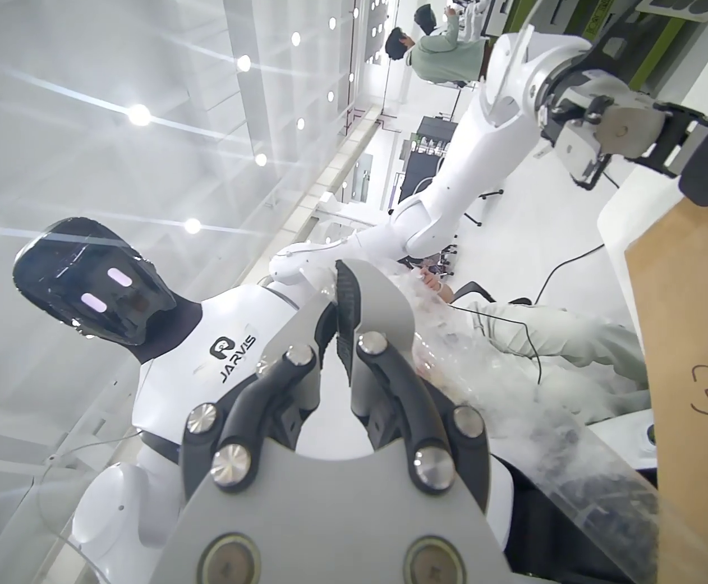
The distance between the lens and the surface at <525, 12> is 1.162 m.
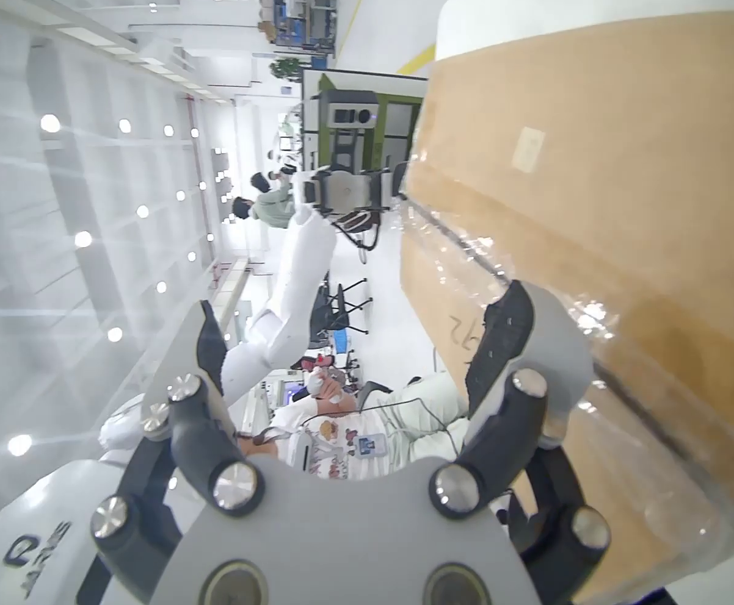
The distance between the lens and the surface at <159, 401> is 0.076 m.
